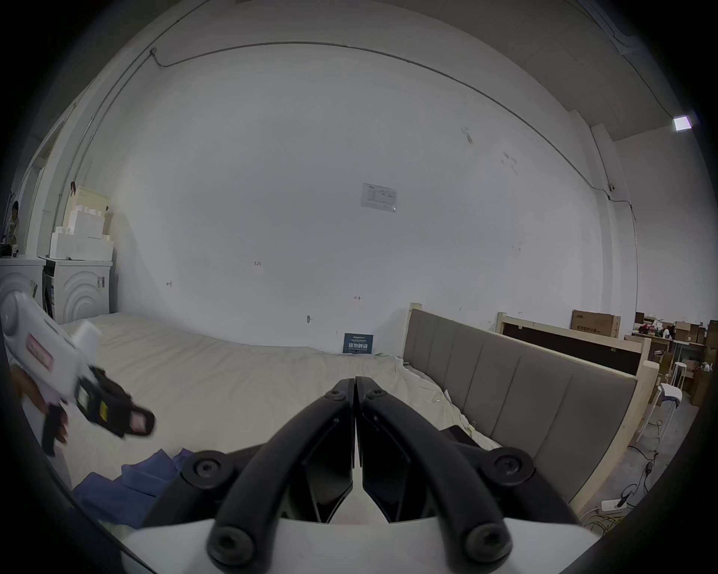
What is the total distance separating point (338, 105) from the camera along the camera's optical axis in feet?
3.858

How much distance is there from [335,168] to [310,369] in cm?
116.3

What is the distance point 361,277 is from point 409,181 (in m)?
0.732

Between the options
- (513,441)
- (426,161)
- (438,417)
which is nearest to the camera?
(513,441)

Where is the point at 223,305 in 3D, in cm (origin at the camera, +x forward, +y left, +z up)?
(111.1, 81.5, -10.7)

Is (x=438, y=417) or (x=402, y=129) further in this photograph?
(x=402, y=129)

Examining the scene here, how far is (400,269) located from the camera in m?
1.304

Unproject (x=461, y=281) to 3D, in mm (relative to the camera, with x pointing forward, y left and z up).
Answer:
(1391, -721, 46)

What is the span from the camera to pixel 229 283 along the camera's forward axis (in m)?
1.116

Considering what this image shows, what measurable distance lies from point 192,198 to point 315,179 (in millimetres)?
847

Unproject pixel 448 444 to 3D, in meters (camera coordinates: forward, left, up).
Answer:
(0.051, -0.028, -0.049)

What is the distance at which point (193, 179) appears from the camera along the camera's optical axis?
1.023 metres

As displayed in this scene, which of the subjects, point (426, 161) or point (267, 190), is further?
point (426, 161)

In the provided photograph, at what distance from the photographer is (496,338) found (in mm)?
546

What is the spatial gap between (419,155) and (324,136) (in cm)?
67.9

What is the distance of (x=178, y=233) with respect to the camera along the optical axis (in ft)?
3.373

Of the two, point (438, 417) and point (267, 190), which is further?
point (267, 190)

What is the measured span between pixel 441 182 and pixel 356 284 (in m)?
0.960

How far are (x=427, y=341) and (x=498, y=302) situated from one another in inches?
37.70

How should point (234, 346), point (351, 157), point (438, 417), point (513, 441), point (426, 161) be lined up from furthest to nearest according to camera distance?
point (426, 161)
point (351, 157)
point (234, 346)
point (438, 417)
point (513, 441)

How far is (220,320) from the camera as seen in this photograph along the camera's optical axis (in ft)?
3.633

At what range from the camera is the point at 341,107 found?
1.181m

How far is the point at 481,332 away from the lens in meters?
0.620
